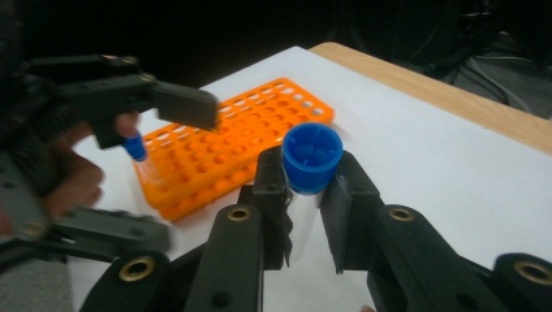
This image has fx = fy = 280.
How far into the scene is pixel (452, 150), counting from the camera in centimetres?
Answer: 34.9
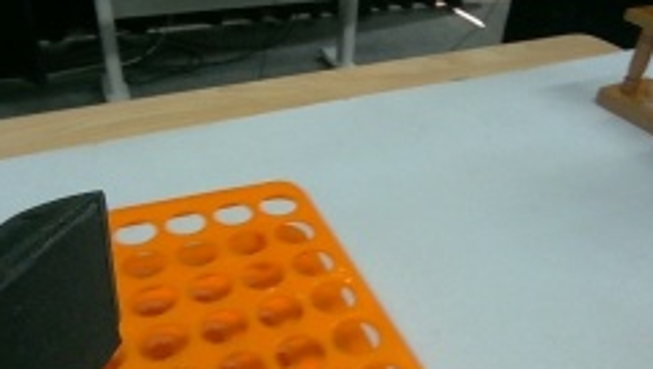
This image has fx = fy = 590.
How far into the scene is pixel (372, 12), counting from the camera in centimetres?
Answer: 251.2
